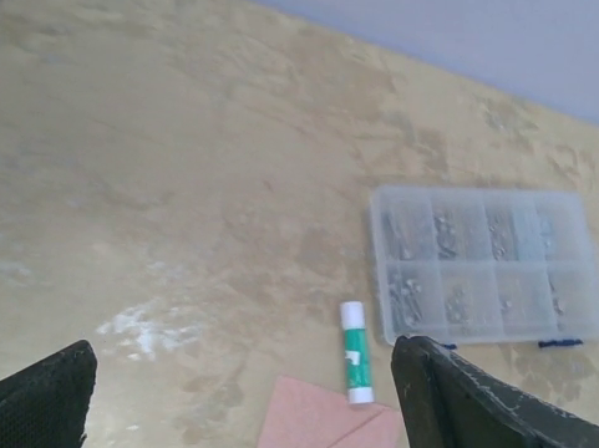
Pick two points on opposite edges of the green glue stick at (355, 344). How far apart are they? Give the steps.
Real span ~ 8.3 cm
Edge pixels: (352, 301), (361, 404)
Apparent span = sqrt((361 - 352)**2 + (404 - 301)**2) = 103 px
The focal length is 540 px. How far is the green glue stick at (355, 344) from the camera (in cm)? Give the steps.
Depth = focal length * real span / apparent span = 540 * 8.3 / 103 = 43.5 cm
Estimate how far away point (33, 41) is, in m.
0.48
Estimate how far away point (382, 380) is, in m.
0.45
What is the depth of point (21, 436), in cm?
9.9
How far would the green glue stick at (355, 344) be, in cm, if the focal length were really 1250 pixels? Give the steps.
Depth = focal length * real span / apparent span = 1250 * 8.3 / 103 = 100.7 cm
